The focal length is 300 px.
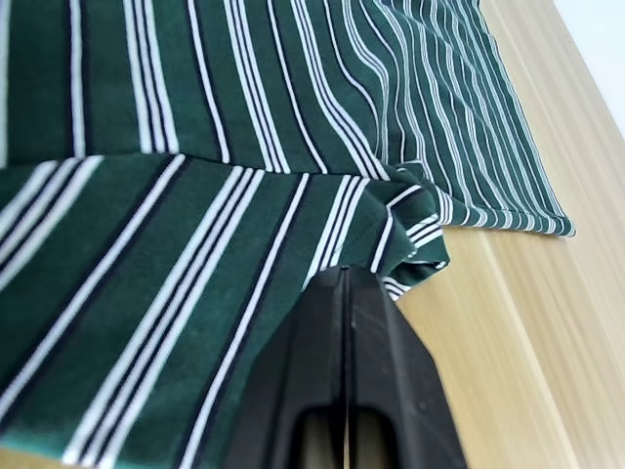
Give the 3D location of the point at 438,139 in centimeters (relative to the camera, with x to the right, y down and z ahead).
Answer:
(9.8, -9.1, 24.1)

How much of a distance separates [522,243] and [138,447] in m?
0.301

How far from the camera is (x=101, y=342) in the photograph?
7.0 centimetres

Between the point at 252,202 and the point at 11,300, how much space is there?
62 millimetres

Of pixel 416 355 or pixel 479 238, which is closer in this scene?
pixel 416 355

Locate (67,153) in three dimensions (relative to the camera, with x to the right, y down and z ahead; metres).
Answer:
(-0.063, -0.025, 0.075)

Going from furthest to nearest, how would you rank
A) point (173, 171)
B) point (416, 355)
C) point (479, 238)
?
1. point (479, 238)
2. point (173, 171)
3. point (416, 355)

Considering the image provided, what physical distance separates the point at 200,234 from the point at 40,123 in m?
0.048

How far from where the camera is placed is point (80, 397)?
6.7 centimetres

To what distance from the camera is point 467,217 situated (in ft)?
0.737

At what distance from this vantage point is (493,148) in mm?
266

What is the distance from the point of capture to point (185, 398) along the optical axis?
7.1 centimetres

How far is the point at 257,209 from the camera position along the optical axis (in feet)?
0.313

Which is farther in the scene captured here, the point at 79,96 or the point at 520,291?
the point at 520,291

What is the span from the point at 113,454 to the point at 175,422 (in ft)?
0.045

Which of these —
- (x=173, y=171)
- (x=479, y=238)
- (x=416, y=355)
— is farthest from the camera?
(x=479, y=238)

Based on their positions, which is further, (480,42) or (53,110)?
(480,42)

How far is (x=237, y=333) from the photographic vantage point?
0.260 feet

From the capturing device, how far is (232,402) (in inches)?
2.95

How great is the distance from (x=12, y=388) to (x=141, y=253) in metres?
0.037

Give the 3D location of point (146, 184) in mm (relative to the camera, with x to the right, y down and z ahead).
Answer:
(-45, -18, 79)

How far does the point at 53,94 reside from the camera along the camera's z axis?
78 mm

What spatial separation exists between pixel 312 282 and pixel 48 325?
61 mm
